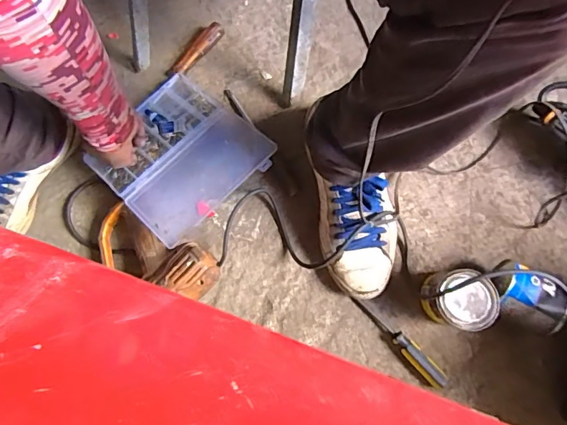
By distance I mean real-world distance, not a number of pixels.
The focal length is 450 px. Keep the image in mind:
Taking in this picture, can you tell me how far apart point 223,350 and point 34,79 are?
334 millimetres

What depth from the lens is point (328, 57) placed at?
28.76 inches

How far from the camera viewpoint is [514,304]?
60.8 cm

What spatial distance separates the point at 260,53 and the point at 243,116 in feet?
0.405

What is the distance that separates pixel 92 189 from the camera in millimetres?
678

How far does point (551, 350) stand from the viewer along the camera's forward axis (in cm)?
63.6

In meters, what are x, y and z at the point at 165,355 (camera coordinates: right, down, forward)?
(-0.040, 0.047, 0.149)

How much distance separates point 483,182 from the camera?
2.300 ft

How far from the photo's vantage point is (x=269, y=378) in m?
0.153

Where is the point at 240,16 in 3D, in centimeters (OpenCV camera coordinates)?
(-7.4, -33.6, 73.6)

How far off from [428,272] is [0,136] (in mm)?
600

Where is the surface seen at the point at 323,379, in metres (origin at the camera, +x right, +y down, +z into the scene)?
(0.013, 0.055, 0.158)

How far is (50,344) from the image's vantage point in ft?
0.456

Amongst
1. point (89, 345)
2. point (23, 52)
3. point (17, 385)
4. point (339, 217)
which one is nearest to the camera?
point (17, 385)

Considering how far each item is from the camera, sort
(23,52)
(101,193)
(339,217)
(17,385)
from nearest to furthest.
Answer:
(17,385) < (23,52) < (339,217) < (101,193)

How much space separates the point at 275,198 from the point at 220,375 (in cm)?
53.6

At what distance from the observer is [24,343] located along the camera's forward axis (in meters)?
0.136

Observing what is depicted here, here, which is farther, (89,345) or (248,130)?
(248,130)

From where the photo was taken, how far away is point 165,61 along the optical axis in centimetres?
72.1

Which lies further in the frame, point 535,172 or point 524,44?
point 535,172

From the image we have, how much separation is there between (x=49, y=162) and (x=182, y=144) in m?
0.193

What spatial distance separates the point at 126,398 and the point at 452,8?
0.284 m

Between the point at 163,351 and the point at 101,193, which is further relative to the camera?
the point at 101,193
